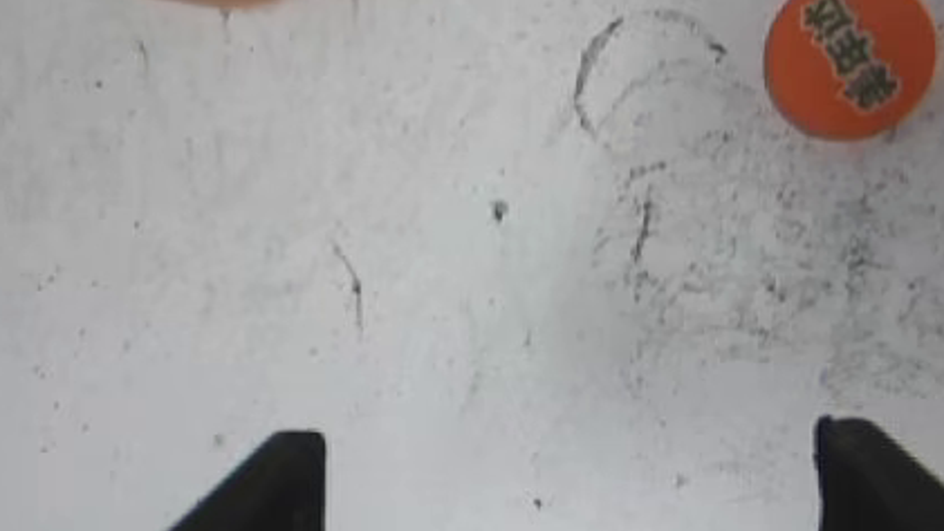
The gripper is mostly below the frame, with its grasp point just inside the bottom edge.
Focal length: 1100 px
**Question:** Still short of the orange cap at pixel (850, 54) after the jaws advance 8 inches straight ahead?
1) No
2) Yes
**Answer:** 1) No

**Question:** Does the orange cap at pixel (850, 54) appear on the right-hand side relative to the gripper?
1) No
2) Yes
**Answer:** 2) Yes

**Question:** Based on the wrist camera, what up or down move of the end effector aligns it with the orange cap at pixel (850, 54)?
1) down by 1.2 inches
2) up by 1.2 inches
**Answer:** 2) up by 1.2 inches

